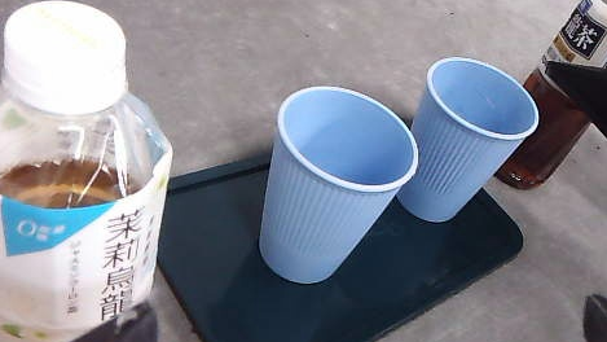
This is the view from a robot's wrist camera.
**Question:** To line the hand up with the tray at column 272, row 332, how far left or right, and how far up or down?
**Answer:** 6.1 cm to the left / 14.1 cm down

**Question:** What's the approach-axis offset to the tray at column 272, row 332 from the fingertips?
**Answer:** Approximately 19.2 cm

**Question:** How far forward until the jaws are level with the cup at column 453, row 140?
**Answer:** Approximately 27.4 cm

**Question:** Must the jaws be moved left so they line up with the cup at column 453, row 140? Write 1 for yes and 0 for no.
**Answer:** 0

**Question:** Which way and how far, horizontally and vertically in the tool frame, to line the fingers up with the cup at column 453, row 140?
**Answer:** 5.4 cm to the right / 4.6 cm down

